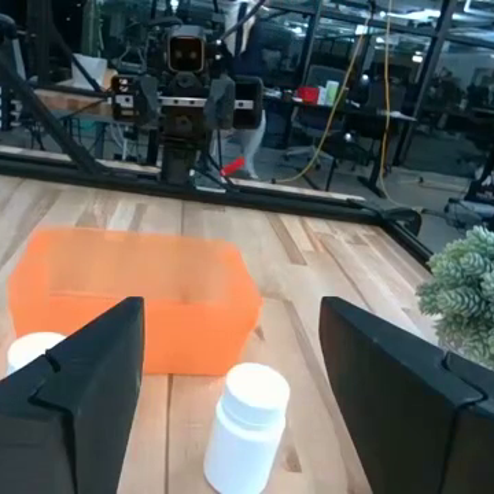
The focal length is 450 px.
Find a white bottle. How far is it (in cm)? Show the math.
Position in the image: (250, 409)
Opposite edges: (214, 423), (280, 437)
Apparent size = sqrt((280 - 214)^2 + (437 - 423)^2) = 67 px
Real size ≈ 3.6 cm
Distance from the camera = focal length * real size / apparent size = 450 * 3.6 / 67 = 24.2 cm
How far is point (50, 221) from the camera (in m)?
0.581
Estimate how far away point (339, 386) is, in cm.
9.4
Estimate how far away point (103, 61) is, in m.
1.918
